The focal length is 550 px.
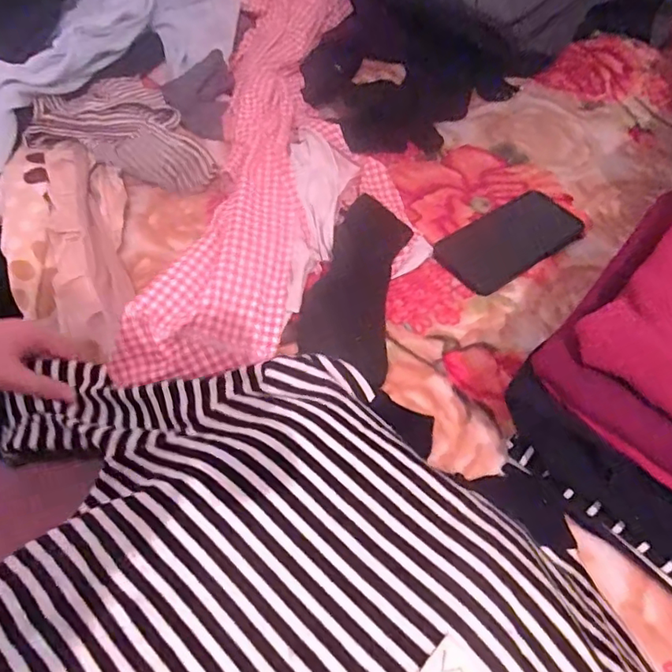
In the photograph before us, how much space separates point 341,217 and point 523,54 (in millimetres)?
378

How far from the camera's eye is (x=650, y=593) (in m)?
0.39

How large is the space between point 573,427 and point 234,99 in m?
0.58

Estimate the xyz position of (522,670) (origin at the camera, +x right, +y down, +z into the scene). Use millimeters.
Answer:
(104, 187, 306)

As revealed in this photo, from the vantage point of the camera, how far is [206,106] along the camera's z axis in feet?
2.39

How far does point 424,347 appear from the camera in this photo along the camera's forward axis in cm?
50.2

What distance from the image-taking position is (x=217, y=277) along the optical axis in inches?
18.97

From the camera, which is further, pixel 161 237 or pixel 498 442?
pixel 161 237

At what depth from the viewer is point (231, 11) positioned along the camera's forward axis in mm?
771

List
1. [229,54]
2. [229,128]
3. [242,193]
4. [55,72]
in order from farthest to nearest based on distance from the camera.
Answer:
[229,54], [229,128], [55,72], [242,193]

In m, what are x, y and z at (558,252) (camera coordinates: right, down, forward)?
(0.236, -0.089, 0.581)

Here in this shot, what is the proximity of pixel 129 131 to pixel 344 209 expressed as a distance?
0.26m

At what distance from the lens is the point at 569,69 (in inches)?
32.14

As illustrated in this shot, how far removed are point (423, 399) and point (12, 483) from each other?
1103 millimetres

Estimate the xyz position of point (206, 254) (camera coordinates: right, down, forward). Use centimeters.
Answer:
(-12.0, -7.5, 50.4)

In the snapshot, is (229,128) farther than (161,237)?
Yes

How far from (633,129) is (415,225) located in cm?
38.9

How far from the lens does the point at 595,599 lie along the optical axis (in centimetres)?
37.2

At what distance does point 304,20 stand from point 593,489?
744 mm

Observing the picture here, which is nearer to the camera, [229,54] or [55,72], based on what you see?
[55,72]

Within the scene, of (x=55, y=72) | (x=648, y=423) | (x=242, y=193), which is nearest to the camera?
(x=648, y=423)

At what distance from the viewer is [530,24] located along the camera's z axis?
0.67 metres

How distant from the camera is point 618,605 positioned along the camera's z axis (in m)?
0.39
